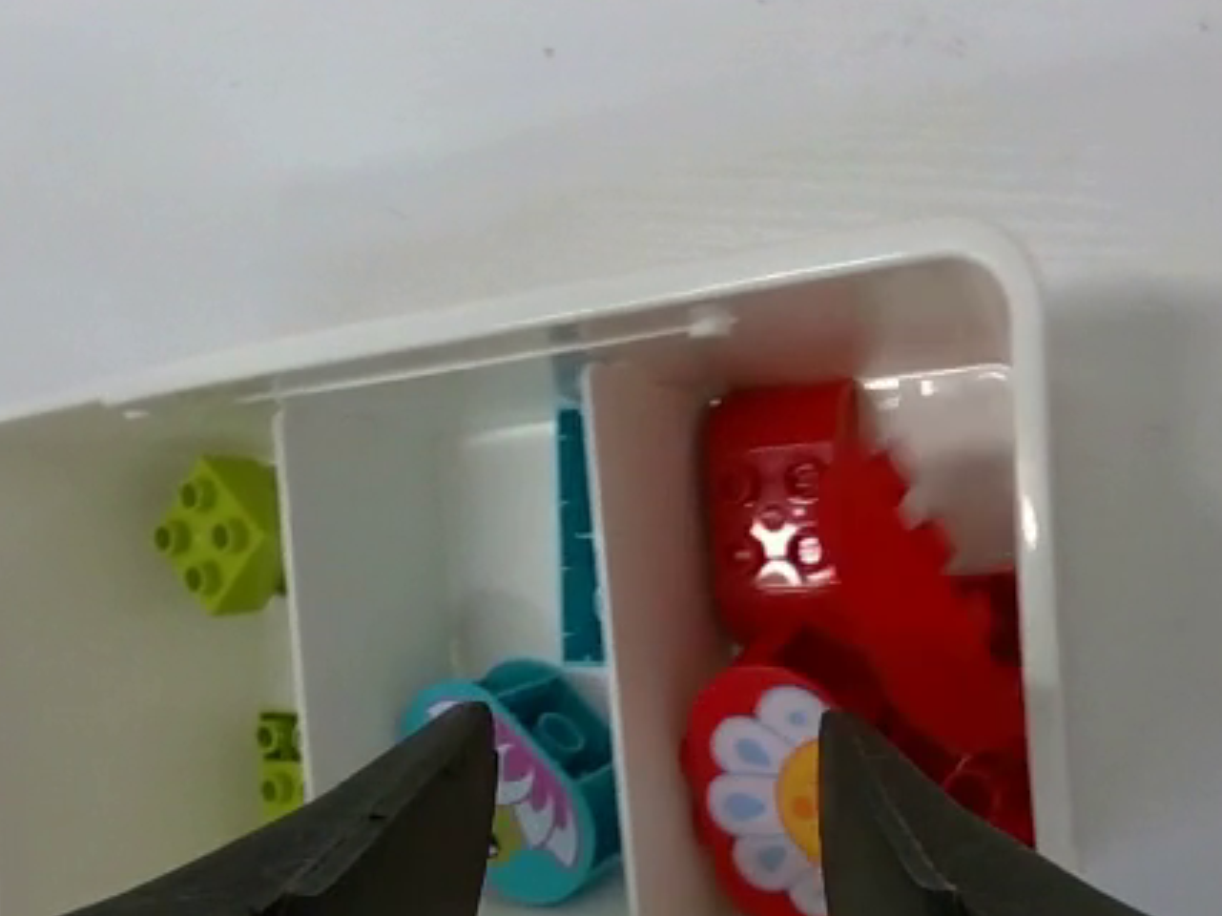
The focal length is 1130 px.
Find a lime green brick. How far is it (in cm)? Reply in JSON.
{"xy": [221, 528], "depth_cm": 30.3}
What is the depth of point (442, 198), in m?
0.315
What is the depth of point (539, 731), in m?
0.279
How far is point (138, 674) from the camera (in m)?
0.318
